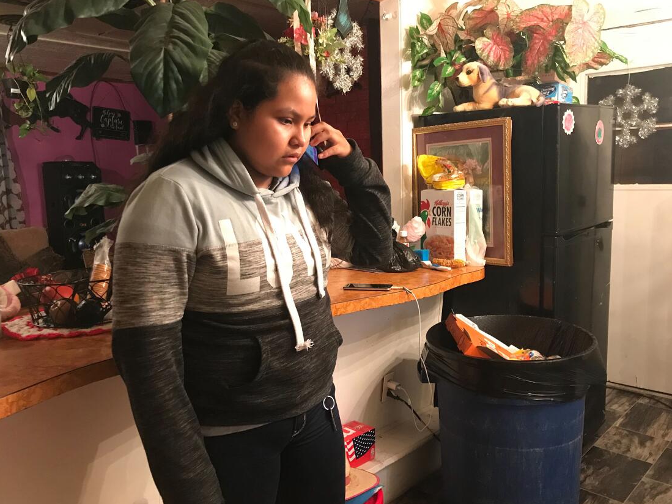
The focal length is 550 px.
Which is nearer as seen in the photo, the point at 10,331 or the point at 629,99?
the point at 10,331

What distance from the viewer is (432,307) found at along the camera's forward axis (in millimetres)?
2469

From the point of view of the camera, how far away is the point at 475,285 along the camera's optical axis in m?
2.37

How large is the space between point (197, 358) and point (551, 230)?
63.8 inches

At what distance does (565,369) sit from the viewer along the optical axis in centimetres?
163

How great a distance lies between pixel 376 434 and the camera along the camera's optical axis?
7.46ft

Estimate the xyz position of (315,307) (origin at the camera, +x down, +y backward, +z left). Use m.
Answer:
(0.11, -1.07, 0.04)

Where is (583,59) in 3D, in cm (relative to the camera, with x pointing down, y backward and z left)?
(-77, -224, -99)

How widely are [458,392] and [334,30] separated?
1272 mm

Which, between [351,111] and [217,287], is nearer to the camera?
[217,287]

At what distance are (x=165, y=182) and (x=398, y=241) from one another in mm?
1385

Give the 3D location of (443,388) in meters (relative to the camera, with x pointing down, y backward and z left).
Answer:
(0.45, -1.83, -0.35)

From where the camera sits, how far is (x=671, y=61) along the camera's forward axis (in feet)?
9.41

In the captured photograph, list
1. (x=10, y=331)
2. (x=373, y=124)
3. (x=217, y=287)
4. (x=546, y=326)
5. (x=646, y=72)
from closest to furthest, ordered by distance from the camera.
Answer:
(x=217, y=287), (x=10, y=331), (x=546, y=326), (x=646, y=72), (x=373, y=124)

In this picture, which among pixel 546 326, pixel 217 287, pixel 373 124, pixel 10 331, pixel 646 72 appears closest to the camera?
pixel 217 287

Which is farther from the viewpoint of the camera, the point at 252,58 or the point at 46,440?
the point at 46,440

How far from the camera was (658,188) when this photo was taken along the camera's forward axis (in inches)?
117

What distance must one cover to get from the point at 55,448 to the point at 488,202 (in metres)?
1.74

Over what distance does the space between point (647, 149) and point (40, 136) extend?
2997mm

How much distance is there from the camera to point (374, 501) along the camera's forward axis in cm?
177

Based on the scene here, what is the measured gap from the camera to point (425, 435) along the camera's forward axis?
2302 millimetres

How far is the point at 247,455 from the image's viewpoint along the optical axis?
986 millimetres

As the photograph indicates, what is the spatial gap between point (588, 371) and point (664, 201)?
1.75 m
